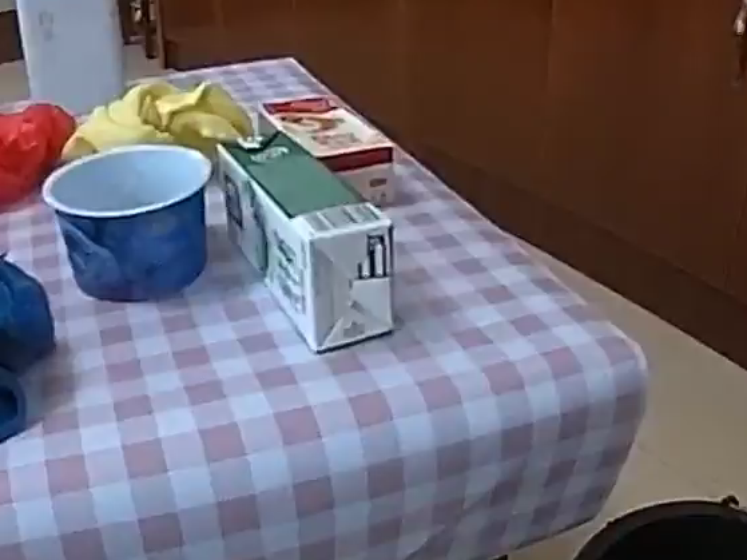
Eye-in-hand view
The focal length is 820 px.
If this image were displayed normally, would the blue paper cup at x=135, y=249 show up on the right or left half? Left.
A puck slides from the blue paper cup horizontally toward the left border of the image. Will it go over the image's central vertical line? No.
